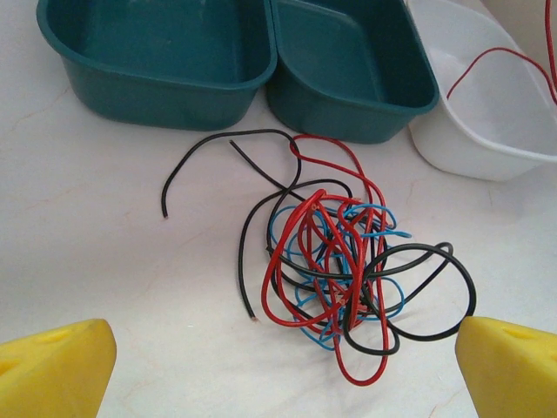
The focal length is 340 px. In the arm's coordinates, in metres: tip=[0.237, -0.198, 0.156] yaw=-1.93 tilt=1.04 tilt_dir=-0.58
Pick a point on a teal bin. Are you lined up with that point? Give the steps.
Teal bin: pixel (184, 64)
Going straight down, the gripper lands at: (206, 381)
Offset right in the picture ~ -0.050 m
Offset up in the picture ~ 0.265 m
Picture right, in the arm's axes = (cos(yaw), sin(yaw)) = (cos(-1.93), sin(-1.93)) = (-0.352, -0.936)
Picture up, in the arm's axes = (-sin(yaw), cos(yaw)) = (0.936, -0.352)
Move = offset right * picture right + offset up * picture up = -0.050 * (-0.352, -0.936) + 0.265 * (0.936, -0.352) = (0.266, -0.046) m
New position = tip + move = (0.237, -0.198) + (0.266, -0.046) = (0.503, -0.244) m
Length of the move = sqrt(0.266**2 + (-0.046)**2) = 0.270 m
Lined up (within 0.02 m)? 0.270 >= 0.02, so no
